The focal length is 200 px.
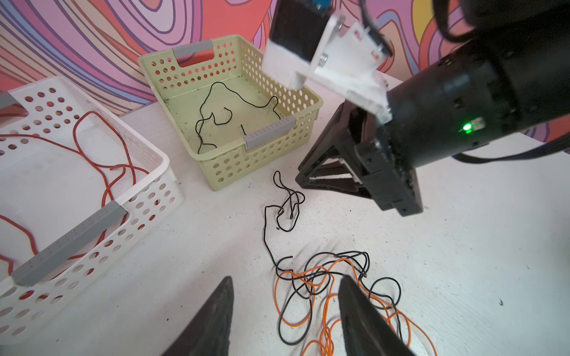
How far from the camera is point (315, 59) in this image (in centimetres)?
11.1

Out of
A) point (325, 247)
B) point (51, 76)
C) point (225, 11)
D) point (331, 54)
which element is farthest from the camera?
point (225, 11)

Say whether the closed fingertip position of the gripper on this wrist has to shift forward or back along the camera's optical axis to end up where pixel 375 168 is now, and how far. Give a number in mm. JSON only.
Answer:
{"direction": "forward", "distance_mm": 27}

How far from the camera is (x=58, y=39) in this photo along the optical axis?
12.57 inches

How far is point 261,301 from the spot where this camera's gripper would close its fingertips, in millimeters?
157

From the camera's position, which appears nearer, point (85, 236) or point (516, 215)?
point (85, 236)

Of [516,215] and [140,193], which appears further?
[516,215]

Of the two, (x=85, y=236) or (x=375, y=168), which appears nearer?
(x=375, y=168)

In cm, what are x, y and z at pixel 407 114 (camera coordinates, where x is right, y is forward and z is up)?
(7.6, 12.6, 3.6)

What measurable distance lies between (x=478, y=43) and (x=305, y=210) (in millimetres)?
231

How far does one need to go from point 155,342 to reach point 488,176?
20.66 inches

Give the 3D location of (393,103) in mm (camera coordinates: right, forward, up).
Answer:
(70, 132, 44)

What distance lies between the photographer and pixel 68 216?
26.9 cm

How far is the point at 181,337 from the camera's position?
0.061m

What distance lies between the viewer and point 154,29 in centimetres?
39.9

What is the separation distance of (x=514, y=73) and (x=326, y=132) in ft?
0.373

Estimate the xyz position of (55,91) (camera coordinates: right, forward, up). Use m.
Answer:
(-0.375, 0.322, 0.125)

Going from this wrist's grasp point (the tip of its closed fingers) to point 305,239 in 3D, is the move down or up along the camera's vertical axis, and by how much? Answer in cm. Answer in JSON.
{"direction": "down", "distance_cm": 3.1}

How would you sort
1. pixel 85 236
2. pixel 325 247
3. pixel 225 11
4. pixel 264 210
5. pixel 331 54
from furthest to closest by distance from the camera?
pixel 225 11
pixel 264 210
pixel 325 247
pixel 85 236
pixel 331 54

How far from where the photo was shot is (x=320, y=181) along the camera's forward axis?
196 mm

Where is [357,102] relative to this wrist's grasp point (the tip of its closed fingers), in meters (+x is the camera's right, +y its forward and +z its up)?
(0.044, 0.026, 0.092)

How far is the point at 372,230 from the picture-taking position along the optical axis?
27.9 cm

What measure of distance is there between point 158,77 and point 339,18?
0.423 m

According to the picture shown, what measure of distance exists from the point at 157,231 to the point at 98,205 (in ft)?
0.327

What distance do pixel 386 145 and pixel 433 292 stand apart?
0.220 m

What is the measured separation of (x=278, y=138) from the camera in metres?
0.303

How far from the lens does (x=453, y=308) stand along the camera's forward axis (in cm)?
22.8
